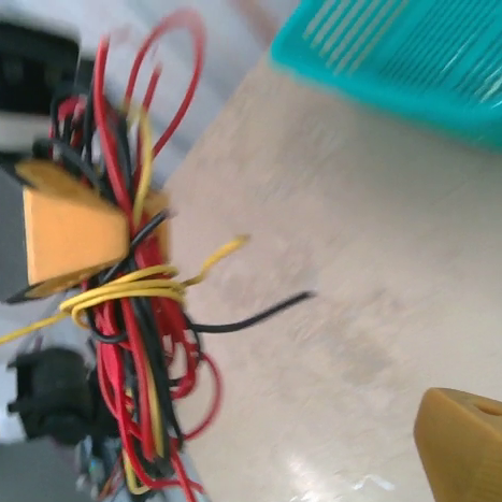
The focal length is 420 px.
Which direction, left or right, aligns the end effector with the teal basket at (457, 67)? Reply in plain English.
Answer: With the gripper as reference, the teal basket sits to the right.
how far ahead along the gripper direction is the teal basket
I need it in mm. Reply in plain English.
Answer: Looking down the gripper's axis, the fingertips are behind the teal basket by 368mm.
